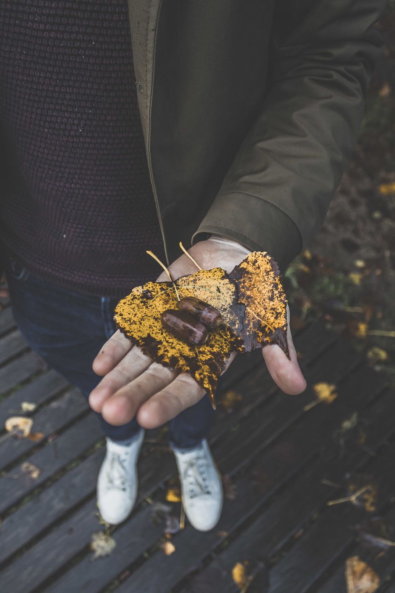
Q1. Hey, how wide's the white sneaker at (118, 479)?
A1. Looks like 9.4 centimeters.

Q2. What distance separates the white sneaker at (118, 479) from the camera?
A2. Estimated at 134.7 centimeters.

